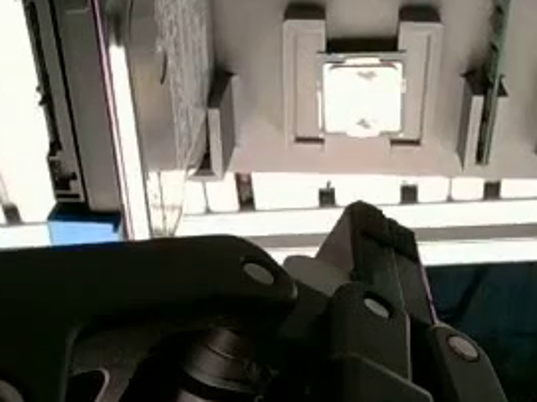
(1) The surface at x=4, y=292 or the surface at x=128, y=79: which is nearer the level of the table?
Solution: The surface at x=128, y=79
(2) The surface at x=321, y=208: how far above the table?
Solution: 0.0 centimeters
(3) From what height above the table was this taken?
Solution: 34.3 centimeters
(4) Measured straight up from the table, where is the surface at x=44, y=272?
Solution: 26.5 centimeters
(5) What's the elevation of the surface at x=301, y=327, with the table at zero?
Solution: 25.1 centimeters
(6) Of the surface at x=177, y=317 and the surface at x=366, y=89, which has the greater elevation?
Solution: The surface at x=177, y=317
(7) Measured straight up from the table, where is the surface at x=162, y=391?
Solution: 25.7 centimeters
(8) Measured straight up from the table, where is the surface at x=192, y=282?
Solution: 25.6 centimeters
